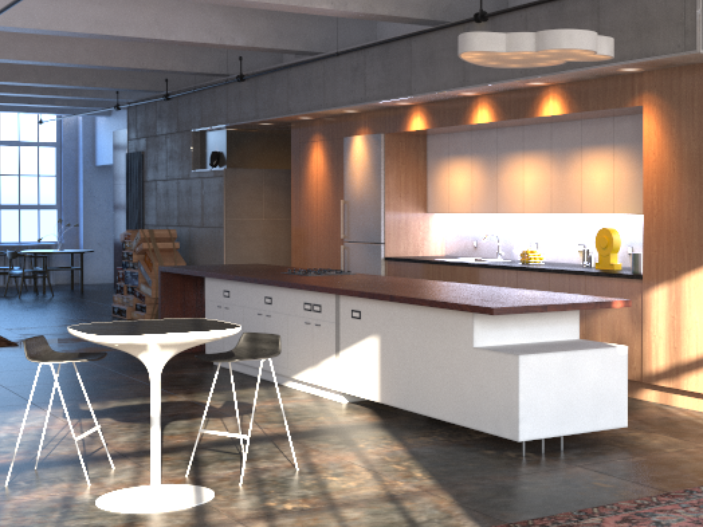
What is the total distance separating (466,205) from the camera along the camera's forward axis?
13.0 metres

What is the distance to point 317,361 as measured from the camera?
10.2m

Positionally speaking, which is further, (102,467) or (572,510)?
(102,467)

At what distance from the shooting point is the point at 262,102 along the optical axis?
15.3 m

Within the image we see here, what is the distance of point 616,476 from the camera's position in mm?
6921

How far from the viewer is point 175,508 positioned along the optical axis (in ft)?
21.3

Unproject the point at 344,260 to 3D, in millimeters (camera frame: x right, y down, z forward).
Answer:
(-77, -34, 14438)

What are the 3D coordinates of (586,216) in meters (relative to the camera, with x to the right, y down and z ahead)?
(2.29, -0.46, 11.43)

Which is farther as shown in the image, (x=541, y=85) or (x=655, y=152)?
(x=541, y=85)

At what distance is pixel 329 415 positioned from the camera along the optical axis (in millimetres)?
9309

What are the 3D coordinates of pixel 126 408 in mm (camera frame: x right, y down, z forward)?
(-1758, 1148, 9857)

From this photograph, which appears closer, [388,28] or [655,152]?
[655,152]

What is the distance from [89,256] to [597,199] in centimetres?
1715

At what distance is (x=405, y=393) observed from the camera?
881cm

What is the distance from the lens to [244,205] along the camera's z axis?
54.7 feet

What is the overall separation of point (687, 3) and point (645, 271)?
2289mm

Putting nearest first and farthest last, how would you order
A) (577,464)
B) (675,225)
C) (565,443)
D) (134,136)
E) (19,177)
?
1. (577,464)
2. (565,443)
3. (675,225)
4. (134,136)
5. (19,177)

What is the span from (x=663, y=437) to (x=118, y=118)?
59.9 feet

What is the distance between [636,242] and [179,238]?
356 inches

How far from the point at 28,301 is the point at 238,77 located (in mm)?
7722

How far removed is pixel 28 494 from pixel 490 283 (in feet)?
18.6

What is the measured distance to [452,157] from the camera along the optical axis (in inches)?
520

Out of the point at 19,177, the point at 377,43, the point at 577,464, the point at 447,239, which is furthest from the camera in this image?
the point at 19,177
